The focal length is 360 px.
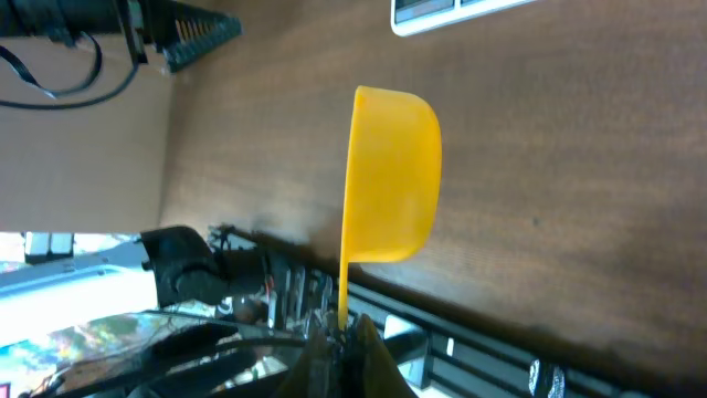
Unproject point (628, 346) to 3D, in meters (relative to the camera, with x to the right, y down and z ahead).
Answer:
(0.175, 0.093, 0.223)

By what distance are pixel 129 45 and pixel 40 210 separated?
699 millimetres

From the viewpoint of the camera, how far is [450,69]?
0.33 meters

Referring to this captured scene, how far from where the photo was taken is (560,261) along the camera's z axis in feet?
0.83

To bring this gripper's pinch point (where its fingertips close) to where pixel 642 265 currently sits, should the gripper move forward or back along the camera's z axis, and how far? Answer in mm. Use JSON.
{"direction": "forward", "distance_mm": 126}

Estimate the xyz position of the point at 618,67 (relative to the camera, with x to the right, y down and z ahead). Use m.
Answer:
(0.179, -0.087, 0.237)

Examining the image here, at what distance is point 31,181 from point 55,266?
0.57 m

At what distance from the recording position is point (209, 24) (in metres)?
0.34

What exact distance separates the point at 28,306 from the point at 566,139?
455 mm

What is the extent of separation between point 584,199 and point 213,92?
2.200ft

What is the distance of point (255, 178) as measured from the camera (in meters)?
0.57

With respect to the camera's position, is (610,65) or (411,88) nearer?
(610,65)

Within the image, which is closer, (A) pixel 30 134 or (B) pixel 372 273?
(B) pixel 372 273

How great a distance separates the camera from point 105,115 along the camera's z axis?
32.04 inches

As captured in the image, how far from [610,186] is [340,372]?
0.24 meters

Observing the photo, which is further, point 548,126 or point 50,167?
point 50,167

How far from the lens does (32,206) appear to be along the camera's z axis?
29.33 inches

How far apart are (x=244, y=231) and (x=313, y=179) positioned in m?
0.19

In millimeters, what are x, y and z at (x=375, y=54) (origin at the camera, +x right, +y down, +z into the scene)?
(28, -160, 399)

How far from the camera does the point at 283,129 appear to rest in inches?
20.58

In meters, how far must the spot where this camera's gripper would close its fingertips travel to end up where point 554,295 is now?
0.22

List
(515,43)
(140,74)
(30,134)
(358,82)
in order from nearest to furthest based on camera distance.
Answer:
(515,43) → (358,82) → (30,134) → (140,74)

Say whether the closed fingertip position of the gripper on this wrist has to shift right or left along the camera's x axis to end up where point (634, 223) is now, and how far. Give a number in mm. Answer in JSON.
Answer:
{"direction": "right", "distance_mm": 180}

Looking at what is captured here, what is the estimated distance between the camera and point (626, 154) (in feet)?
0.76

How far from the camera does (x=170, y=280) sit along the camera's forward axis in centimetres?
36.9

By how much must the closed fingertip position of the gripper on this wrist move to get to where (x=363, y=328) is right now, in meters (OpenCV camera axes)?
(0.003, -0.005, -0.013)

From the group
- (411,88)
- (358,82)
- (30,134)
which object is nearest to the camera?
(411,88)
